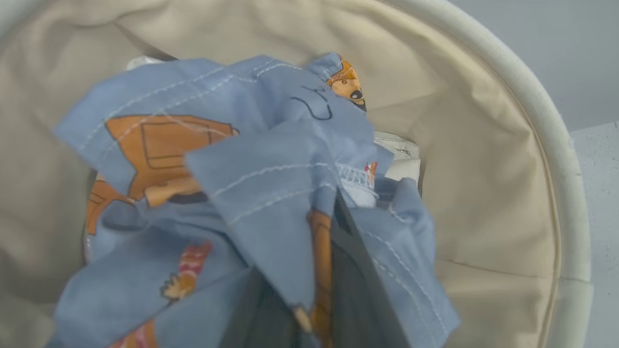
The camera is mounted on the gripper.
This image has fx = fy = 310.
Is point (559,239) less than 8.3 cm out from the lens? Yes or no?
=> no
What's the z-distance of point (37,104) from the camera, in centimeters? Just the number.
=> 17.6
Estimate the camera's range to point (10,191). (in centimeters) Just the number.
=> 16.8
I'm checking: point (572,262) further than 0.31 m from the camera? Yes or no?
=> no
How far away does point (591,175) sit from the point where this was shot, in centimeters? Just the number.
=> 47.2
